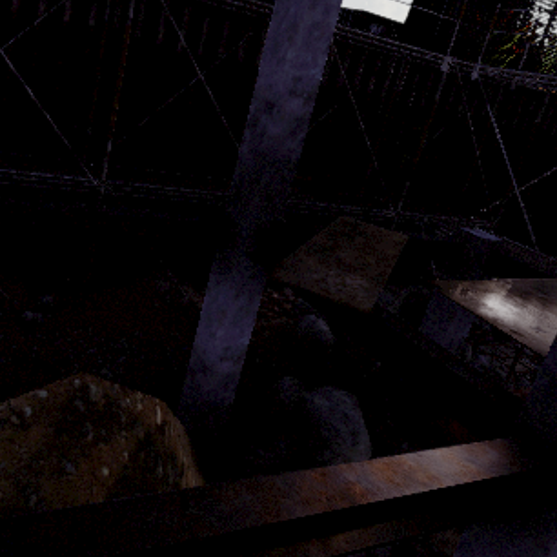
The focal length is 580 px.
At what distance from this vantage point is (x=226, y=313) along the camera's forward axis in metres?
8.58

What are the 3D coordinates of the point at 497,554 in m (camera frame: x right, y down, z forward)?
(1.67, 2.16, 4.93)

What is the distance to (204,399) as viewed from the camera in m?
9.06

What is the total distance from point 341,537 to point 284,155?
543cm

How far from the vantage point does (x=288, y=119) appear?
25.4 ft

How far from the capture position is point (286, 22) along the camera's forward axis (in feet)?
24.2

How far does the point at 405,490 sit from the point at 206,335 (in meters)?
5.63

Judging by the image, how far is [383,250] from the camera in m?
8.84

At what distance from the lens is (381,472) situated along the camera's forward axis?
146 inches

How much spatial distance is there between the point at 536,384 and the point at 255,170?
4509 millimetres

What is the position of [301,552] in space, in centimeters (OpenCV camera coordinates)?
(10, 154, 339)

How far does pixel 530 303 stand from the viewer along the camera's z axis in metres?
7.93

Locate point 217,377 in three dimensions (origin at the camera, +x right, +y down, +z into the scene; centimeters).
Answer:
(-101, 152, 901)

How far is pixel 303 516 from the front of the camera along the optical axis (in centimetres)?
314

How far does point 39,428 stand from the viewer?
17.4 ft
